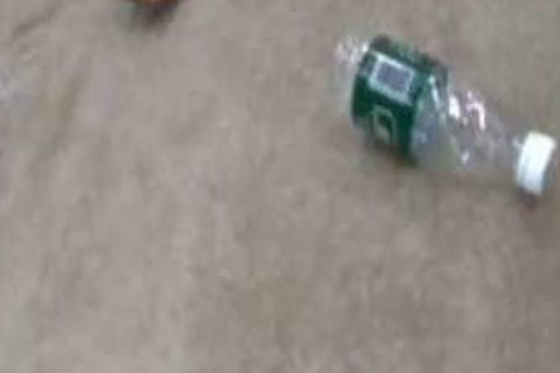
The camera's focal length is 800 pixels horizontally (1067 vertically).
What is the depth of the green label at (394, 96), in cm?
58.2
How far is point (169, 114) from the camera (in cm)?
73.6
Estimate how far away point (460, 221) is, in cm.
58.9
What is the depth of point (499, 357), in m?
0.516
